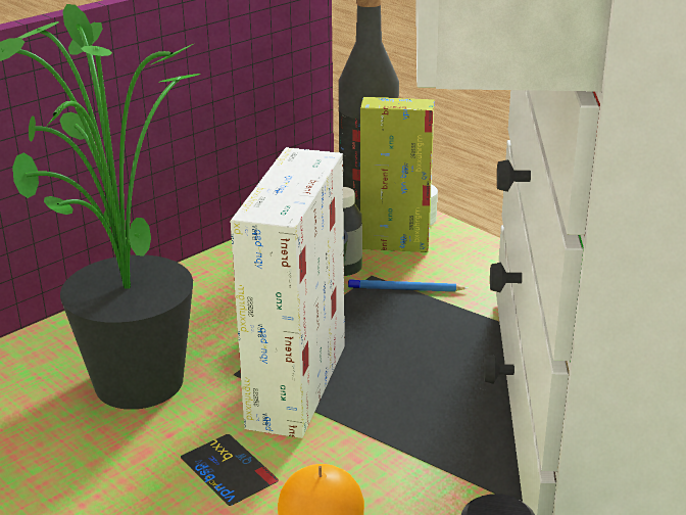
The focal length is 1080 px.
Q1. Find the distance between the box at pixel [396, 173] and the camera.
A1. 50.9 in

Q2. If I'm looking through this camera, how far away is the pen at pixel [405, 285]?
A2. 49.5 in

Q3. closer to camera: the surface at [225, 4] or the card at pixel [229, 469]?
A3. the card at pixel [229, 469]

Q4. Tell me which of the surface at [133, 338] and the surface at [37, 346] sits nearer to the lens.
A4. the surface at [133, 338]

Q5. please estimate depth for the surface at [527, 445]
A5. 35.8 in

